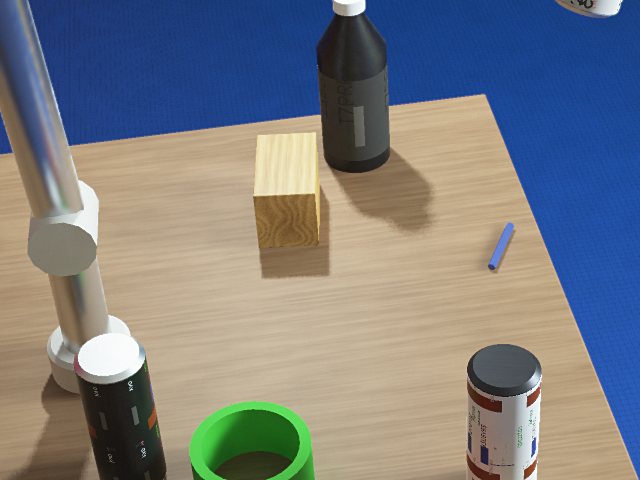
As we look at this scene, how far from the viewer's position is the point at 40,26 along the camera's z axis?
116.33 inches

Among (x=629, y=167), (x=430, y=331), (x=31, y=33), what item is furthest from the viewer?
(x=629, y=167)

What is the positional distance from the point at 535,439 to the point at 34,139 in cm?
43.1

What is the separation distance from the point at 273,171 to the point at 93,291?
24.7 cm

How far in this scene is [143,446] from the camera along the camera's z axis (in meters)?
1.122

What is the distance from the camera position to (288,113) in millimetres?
2664

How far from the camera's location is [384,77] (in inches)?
55.87

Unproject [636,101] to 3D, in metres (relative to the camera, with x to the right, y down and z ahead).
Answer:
(0.563, -0.246, 2.628)

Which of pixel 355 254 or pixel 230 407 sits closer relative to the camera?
pixel 230 407

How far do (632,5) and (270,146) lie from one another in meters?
1.657

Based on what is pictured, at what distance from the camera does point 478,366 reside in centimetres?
105.6

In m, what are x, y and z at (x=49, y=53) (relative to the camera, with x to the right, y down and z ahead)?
(-0.526, -0.363, 2.873)

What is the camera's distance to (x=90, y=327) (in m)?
1.218

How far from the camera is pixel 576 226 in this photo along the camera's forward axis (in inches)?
93.18

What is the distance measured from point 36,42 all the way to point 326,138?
45.4 centimetres

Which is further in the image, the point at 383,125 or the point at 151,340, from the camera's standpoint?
the point at 383,125

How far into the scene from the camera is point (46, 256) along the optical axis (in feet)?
3.787
